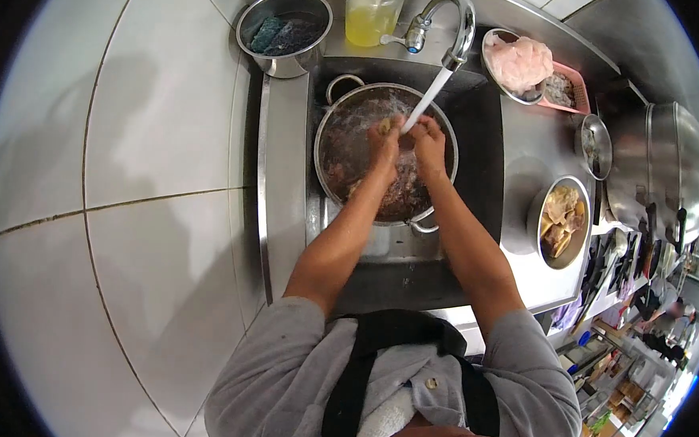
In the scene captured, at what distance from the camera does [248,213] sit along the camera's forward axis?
0.495 meters

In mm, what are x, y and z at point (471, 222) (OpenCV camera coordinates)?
(190, 6, 350)

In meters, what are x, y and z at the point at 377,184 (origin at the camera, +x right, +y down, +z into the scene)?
(0.048, -0.058, 0.417)

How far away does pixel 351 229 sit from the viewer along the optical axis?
1.300ft

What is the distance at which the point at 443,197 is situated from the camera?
378mm

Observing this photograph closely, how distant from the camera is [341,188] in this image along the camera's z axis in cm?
60.5

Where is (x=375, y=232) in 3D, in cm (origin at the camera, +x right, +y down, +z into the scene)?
(7.9, 4.4, 75.3)

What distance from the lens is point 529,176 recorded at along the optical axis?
0.439 m

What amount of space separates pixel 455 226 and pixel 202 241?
38.2cm

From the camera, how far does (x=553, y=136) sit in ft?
1.400

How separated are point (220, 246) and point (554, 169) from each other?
2.453 feet

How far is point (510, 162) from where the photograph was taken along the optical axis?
1.422 feet

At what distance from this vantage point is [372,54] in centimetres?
42.7

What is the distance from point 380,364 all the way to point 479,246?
0.730 ft

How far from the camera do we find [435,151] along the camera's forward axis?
386 mm

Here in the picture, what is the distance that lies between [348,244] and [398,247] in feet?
1.356
